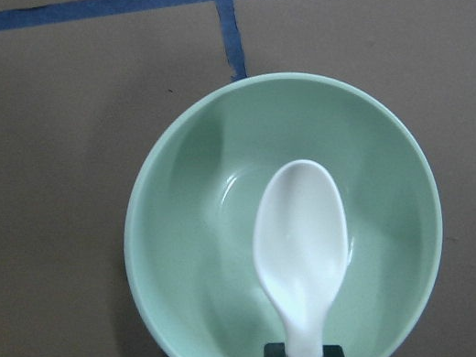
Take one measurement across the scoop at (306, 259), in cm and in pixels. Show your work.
True size ≈ 3.8 cm
Opposite edges: (254, 259), (349, 259)
Apparent size = 349 - 254 = 95 px
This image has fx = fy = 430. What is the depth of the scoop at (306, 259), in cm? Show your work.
Distance from the camera = focal length · true size / apparent size = 430 · 3.8 / 95 = 17.2 cm
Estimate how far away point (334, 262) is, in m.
0.167
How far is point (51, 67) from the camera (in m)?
0.213
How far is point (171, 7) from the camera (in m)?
0.225
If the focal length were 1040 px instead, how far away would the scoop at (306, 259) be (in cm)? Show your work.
Distance from the camera = focal length · true size / apparent size = 1040 · 3.8 / 95 = 41.6 cm
